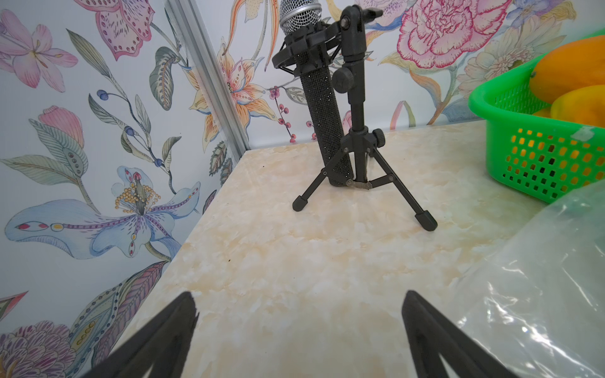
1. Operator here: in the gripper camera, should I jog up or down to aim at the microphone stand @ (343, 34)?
Up.
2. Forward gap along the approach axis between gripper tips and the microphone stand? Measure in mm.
174 millimetres.
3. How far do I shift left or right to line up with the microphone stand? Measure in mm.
Right 41 millimetres.
